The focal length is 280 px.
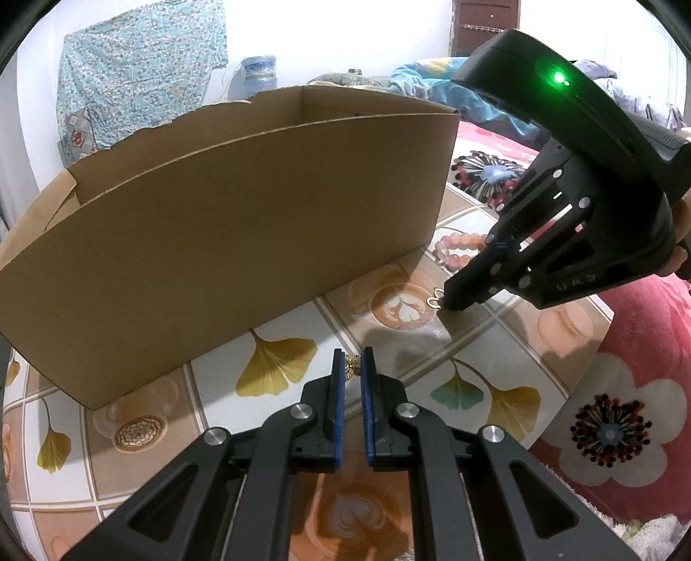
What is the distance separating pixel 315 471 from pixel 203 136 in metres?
0.309

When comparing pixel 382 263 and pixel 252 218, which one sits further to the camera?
pixel 382 263

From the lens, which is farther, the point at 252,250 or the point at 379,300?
the point at 379,300

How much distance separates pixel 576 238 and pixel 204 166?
153 millimetres

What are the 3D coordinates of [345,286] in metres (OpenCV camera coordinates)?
(0.000, 0.004, 0.188)

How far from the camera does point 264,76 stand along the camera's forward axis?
143.5 cm

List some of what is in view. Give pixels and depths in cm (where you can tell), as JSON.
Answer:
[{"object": "small gold ornament", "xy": [353, 366]}, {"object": "cardboard box", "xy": [241, 224], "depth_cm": 11.1}, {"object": "water jug", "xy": [259, 74]}, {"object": "table", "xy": [393, 331], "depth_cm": 16.2}, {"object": "pink floral blanket", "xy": [616, 416]}]

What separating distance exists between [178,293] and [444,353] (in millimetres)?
147

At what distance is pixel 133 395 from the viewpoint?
0.122m

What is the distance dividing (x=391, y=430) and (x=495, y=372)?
0.102 m

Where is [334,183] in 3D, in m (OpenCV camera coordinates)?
(-0.005, -0.047, 0.127)

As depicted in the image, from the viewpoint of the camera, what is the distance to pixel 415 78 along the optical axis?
2.001ft

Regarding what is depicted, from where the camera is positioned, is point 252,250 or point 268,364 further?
point 268,364

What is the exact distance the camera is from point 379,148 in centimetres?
12.8

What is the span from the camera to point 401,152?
138mm

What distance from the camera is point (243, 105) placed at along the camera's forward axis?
0.244 m

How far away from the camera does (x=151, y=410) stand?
11.7 centimetres

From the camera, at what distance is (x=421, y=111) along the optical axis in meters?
0.167
